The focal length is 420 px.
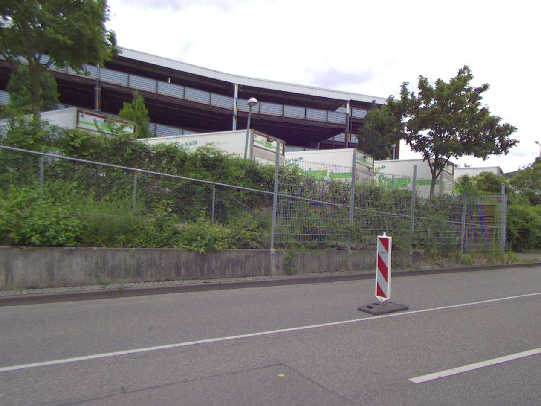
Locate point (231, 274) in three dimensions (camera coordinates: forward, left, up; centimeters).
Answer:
(965, 88, -158)

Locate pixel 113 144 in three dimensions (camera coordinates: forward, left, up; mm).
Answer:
(12392, 4420, 1590)

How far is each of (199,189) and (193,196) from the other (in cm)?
26

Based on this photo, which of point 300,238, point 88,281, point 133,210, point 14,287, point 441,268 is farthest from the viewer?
point 441,268

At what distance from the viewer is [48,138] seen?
11785 millimetres

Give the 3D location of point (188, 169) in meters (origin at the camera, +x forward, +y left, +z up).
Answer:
(12.69, 2.39, 0.95)

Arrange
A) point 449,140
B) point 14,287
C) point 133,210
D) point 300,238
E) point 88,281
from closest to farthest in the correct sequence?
point 14,287 < point 88,281 < point 133,210 < point 300,238 < point 449,140

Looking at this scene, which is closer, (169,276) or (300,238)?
(169,276)

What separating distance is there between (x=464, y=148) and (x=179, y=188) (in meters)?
12.1

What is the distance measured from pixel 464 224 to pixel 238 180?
315 inches

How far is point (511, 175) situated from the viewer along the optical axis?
23.8 metres

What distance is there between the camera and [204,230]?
32.6 feet

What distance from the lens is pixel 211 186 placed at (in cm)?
1307

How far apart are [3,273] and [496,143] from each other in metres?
17.4

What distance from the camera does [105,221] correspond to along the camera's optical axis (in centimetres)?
904

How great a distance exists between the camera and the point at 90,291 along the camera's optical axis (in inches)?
314

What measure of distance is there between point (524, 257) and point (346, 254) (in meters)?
8.83

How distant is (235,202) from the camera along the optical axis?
1349cm

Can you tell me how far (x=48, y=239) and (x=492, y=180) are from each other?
2033cm

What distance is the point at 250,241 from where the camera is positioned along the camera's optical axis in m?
10.3

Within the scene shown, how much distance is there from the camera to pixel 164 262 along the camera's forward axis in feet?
30.2

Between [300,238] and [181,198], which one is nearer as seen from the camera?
[300,238]

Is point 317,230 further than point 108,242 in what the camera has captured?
Yes
